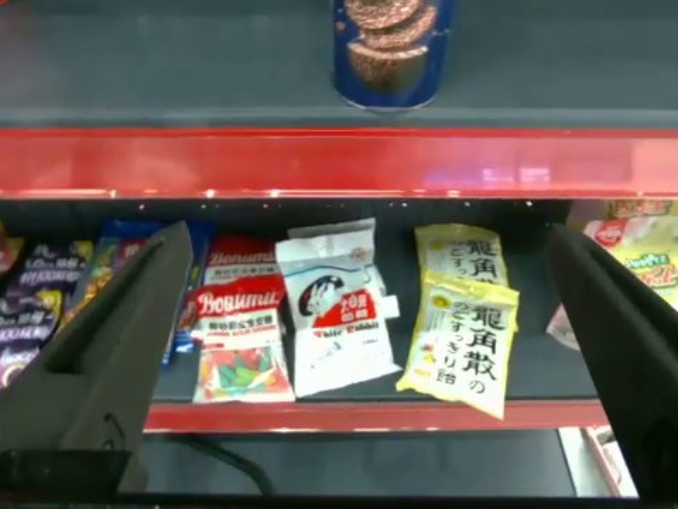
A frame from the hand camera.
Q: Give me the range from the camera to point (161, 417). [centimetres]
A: Approximately 58.7 centimetres.
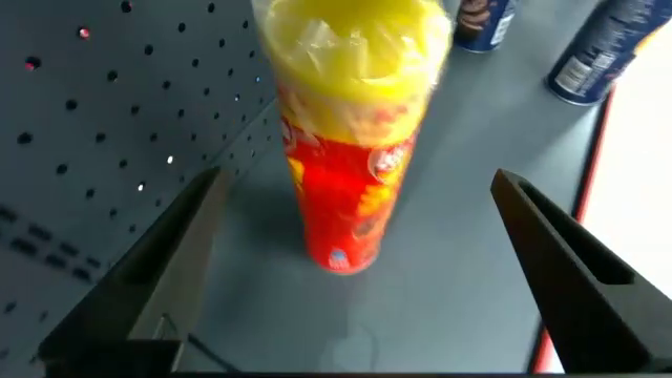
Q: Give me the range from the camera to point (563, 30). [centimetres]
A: Approximately 47.8 centimetres.
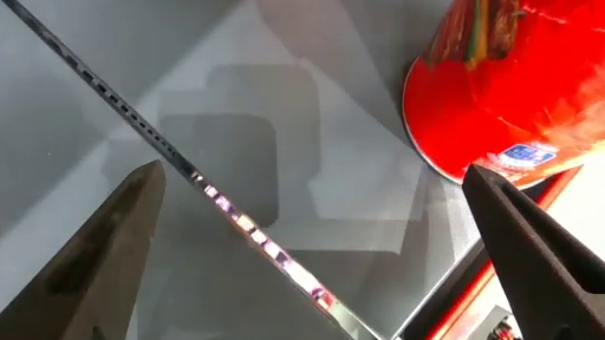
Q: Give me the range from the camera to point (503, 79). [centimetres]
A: Approximately 10.4 centimetres.
